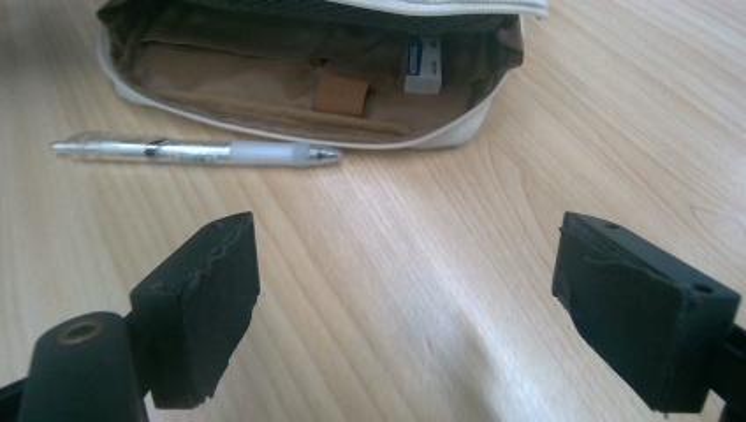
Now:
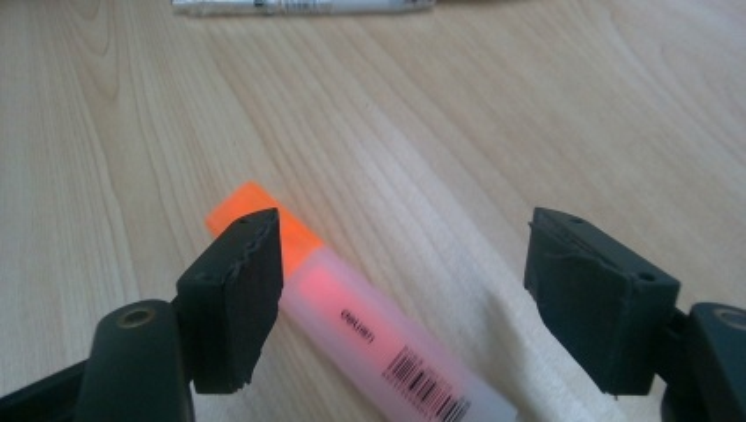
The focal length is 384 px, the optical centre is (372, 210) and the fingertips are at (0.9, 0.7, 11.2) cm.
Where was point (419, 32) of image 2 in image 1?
[324, 190]
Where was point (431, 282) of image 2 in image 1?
out of view
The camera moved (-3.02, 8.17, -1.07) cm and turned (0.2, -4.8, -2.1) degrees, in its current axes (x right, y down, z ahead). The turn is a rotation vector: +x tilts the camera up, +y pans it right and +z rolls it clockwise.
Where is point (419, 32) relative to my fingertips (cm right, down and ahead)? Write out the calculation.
Same point in image 1: (324, 190)
Lens distortion: small
Without the rotation = (324, 190) rotated by (-0.2, 4.8, 2.1) degrees = (357, 190)
Disparity in y = 190 - 32 = 158 px
Pixels from centre = 190 - 210 = -20 px
Depth = (focal length · move down - pixels from centre · move ahead) / disparity = (384 · 8.17 - (-20) · (-1.07)) / 158 = (3137.28 - 21.4) / 158 = 3115.88 / 158 = 19.7 cm
Right of the camera = (x - centre x) · depth / focal length = (419 - 372) · 19.7 / 384 = 2.4 cm
Down from the camera = (y - centre y) · depth / focal length = (32 - 210) · 19.7 / 384 = -9.1 cm
Offset = (right, down, depth) - fingertips = (2.4, -9.1, 19.7) - (0.9, 0.7, 11.2) = (1.5, -9.8, 8.5) cm
Between the fingers? no
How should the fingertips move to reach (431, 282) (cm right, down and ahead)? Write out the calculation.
Same point in image 1: out of view, so can't triangulate
Estimated depth ≈ 13.2 cm
Right of the camera = (x - centre x) · depth / focal length = (431 - 372) · 13.2 / 384 = 2.0 cm
Down from the camera = (y - centre y) · depth / focal length = (282 - 210) · 13.2 / 384 = 2.5 cm
Offset = (right, down, depth) - fingertips = (2.0, 2.5, 13.2) - (0.9, 0.7, 11.2) = (1.1, 1.8, 2.0) cm
Between the fingers? no
